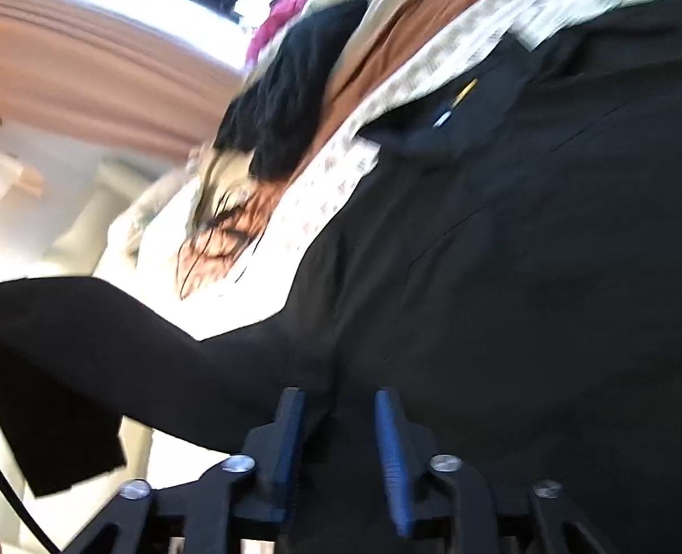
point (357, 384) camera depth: 0.26 m
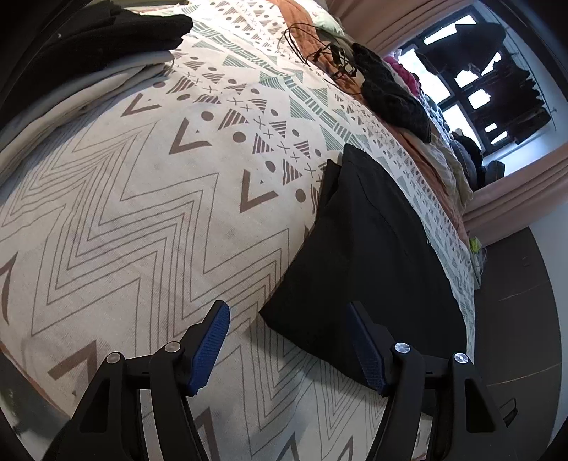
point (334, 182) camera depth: 0.27 m
